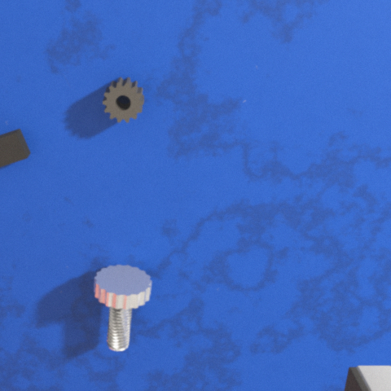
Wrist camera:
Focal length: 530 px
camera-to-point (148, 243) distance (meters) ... 0.457
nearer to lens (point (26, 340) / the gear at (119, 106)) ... gear at (119, 106)
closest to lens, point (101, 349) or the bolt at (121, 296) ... bolt at (121, 296)
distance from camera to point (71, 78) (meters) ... 0.397
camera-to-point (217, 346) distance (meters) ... 0.505
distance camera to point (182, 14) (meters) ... 0.386
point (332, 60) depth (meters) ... 0.408
